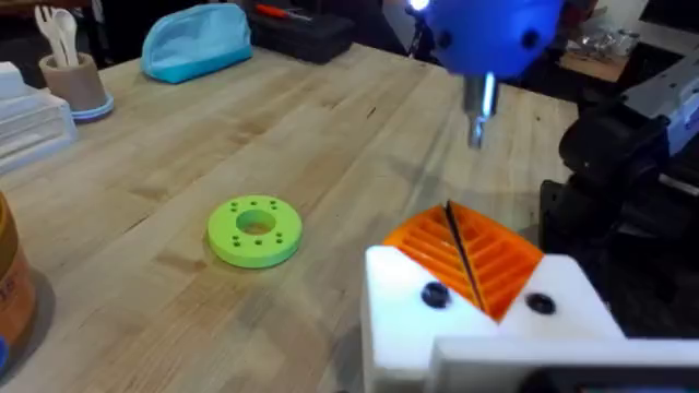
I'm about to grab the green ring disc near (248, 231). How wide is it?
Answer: 8.7 cm
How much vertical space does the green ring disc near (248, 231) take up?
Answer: 2.0 cm
